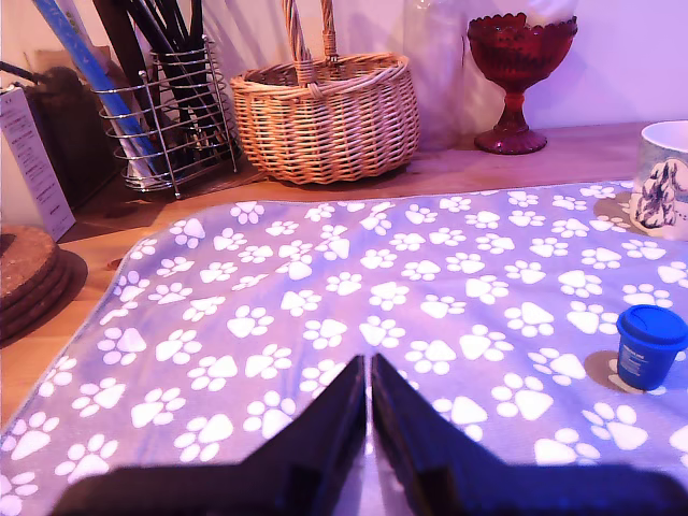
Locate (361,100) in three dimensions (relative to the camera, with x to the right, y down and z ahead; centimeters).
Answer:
(1.5, -17.2, 51.5)

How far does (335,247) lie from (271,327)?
0.11 m

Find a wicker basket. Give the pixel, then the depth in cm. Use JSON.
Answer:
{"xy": [328, 113], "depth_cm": 51.5}

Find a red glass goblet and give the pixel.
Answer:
(518, 75)

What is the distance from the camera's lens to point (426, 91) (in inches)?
25.84

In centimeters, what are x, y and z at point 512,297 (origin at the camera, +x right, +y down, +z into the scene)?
(12.4, 2.6, 36.6)

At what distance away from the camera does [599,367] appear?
0.991 feet

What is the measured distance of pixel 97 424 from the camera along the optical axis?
29.8cm

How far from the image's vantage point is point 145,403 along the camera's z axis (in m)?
0.31

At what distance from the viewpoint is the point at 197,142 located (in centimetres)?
59.4

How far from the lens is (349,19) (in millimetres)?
631

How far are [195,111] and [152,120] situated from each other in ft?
0.19

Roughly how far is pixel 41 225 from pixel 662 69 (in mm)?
780

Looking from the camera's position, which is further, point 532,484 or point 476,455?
point 476,455

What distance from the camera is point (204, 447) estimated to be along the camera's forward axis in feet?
0.91

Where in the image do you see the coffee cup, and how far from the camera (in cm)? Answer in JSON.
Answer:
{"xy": [667, 178], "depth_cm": 39.7}

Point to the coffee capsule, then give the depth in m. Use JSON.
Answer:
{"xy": [647, 344], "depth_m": 0.265}

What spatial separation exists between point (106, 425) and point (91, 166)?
0.43 metres

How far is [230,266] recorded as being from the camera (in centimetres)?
44.0

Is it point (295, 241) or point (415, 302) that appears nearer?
point (415, 302)

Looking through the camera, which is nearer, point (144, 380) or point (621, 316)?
point (621, 316)
